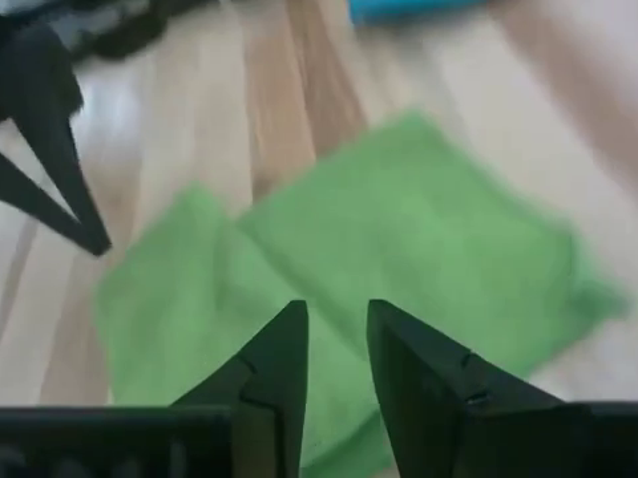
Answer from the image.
Question: Find the distance between point column 390, row 106 and the camera. Give it in m.
Answer: 0.261

Question: What is the true 3D distance from point column 198, row 29 to point column 390, row 106? Give it in m.
Answer: 0.234

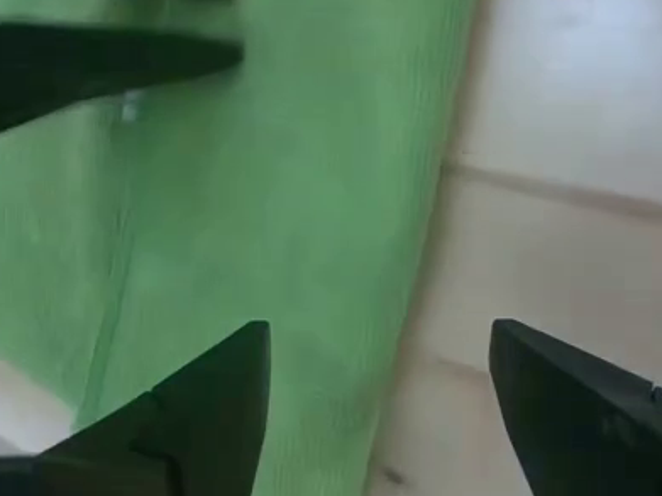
Question: Find the distance between point column 129, row 77 and the camera. Give it in m.
Answer: 0.130

Question: What is the true 3D distance from point column 375, row 380 to point column 422, row 9? Give it in m.
Answer: 0.088

